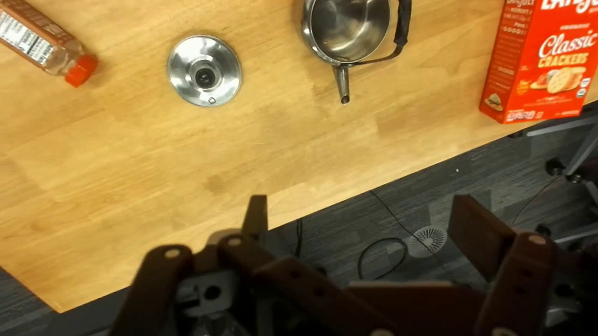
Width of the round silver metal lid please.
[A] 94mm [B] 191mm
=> A
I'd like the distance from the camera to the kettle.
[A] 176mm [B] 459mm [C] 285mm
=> B
